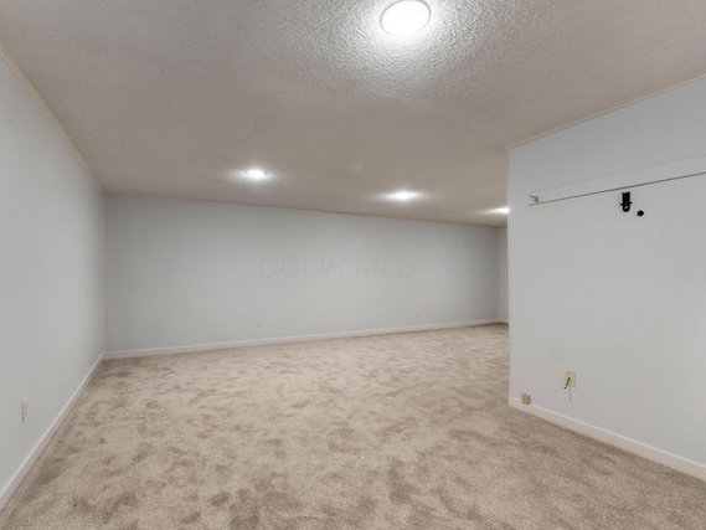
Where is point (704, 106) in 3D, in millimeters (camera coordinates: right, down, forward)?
(2057, -935, 2178)

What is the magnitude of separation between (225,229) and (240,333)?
1.71 meters

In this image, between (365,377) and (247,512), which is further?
(365,377)

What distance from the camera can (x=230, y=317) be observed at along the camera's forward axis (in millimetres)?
5598

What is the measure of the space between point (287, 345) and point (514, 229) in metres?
3.96

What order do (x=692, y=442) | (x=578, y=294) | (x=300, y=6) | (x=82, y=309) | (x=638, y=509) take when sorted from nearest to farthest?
(x=300, y=6) → (x=638, y=509) → (x=692, y=442) → (x=578, y=294) → (x=82, y=309)

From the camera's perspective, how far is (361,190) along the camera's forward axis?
4.94 meters

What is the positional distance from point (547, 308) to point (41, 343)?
12.4 feet

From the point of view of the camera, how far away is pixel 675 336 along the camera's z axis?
2303 millimetres

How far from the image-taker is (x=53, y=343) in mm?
2544

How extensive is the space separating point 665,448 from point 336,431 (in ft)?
6.99

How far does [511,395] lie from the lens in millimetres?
3274

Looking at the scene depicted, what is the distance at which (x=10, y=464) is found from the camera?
1.81 m

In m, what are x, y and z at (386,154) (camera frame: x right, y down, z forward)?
(0.32, -1.09, 3.49)

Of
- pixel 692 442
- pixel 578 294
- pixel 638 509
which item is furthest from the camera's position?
pixel 578 294

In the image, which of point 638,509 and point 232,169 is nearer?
point 638,509

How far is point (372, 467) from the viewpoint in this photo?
2183mm

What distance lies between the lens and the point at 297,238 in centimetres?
622

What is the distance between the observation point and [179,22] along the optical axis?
157 centimetres

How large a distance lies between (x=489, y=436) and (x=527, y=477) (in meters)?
0.52

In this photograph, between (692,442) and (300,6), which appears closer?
(300,6)

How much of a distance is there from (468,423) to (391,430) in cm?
64

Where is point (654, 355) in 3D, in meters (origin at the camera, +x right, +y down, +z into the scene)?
(1.95, 0.59, 2.39)
